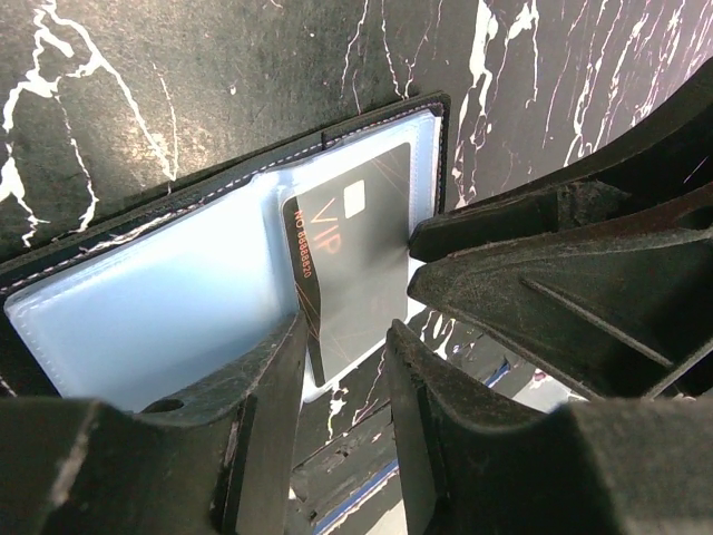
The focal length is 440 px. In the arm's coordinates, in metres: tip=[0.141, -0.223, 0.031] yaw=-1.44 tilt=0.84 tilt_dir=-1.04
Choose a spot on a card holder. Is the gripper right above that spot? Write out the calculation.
Card holder: at (127, 311)
Where the gripper would land: (322, 312)
Error right in the picture ~ -0.059 m
Error up in the picture ~ 0.030 m
Picture right, in the arm's axes = (cos(yaw), sin(yaw)) = (cos(-1.44), sin(-1.44)) = (0.130, -0.991)
Picture up, in the arm's axes = (-sin(yaw), cos(yaw)) = (0.991, 0.130)
Move = error right * picture right + error up * picture up = -0.059 * (0.130, -0.991) + 0.030 * (0.991, 0.130) = (0.022, 0.062) m
Goal = tip + move = (0.141, -0.223) + (0.022, 0.062) = (0.163, -0.161) m
Distance to move = sqrt(0.022**2 + 0.062**2) = 0.066 m
Lined up (within 0.02 m)? 0.066 >= 0.02, so no
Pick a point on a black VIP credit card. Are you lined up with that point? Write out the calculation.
Black VIP credit card: at (348, 225)
Where the gripper would land: (322, 312)
Error right in the picture ~ 0.012 m
Error up in the picture ~ 0.031 m
Picture right, in the arm's axes = (cos(yaw), sin(yaw)) = (cos(-1.44), sin(-1.44)) = (0.130, -0.991)
Picture up, in the arm's axes = (-sin(yaw), cos(yaw)) = (0.991, 0.130)
Move = error right * picture right + error up * picture up = 0.012 * (0.130, -0.991) + 0.031 * (0.991, 0.130) = (0.032, -0.008) m
Goal = tip + move = (0.141, -0.223) + (0.032, -0.008) = (0.173, -0.231) m
Distance to move = sqrt(0.032**2 + (-0.008)**2) = 0.033 m
Lined up (within 0.02 m)? 0.033 >= 0.02, so no
